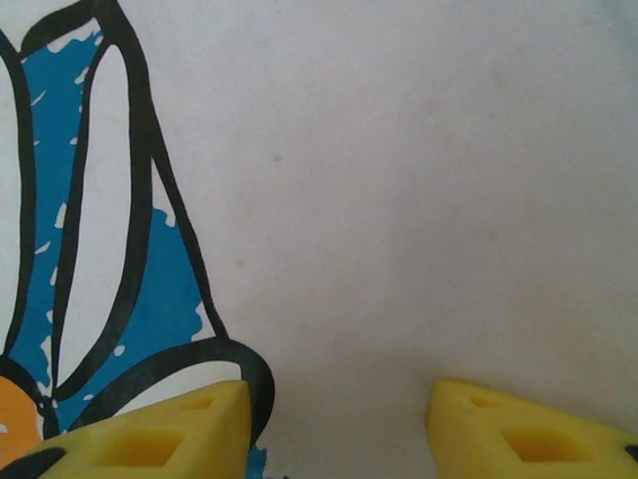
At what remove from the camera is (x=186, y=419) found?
0.244 feet

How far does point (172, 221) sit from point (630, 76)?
0.102 meters

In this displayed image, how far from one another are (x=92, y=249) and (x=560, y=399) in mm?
117

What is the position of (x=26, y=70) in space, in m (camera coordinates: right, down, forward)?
(-0.084, -0.049, 0.129)

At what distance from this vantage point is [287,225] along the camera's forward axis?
0.100 meters

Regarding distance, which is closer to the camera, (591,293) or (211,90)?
(591,293)

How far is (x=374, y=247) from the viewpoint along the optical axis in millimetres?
94

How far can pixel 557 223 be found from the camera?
84 mm

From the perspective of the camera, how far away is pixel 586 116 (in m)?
0.083

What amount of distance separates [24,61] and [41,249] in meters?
0.055

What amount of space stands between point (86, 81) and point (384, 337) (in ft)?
0.337

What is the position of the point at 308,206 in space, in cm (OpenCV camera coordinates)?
(-0.2, -0.7, 9.9)

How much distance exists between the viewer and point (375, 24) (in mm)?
98

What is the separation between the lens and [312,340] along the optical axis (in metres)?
0.098

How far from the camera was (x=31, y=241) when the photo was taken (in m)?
0.129

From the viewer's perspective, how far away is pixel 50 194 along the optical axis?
4.93 inches

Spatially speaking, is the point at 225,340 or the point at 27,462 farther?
the point at 225,340

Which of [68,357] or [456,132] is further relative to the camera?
[68,357]

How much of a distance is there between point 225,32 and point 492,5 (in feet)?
0.208

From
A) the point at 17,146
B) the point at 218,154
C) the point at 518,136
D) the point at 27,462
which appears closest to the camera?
the point at 27,462

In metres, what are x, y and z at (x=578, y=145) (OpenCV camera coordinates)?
(0.051, -0.018, 0.083)

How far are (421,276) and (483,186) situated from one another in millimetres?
22

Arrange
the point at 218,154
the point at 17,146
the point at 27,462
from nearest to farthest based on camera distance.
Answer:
1. the point at 27,462
2. the point at 218,154
3. the point at 17,146
